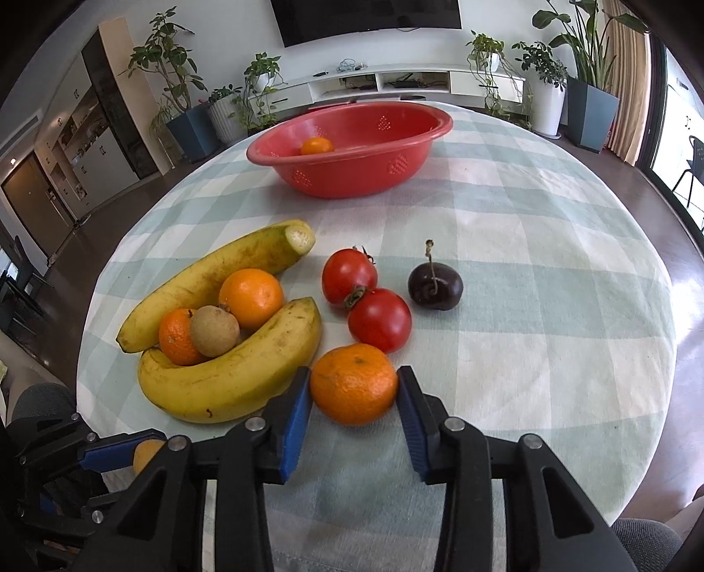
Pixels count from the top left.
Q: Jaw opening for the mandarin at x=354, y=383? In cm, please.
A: 3.4 centimeters
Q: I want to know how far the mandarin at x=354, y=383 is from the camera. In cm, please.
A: 9.9 centimeters
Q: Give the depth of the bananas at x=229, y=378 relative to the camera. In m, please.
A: 0.111 meters
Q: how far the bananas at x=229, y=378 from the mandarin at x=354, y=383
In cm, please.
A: 5.9 centimeters
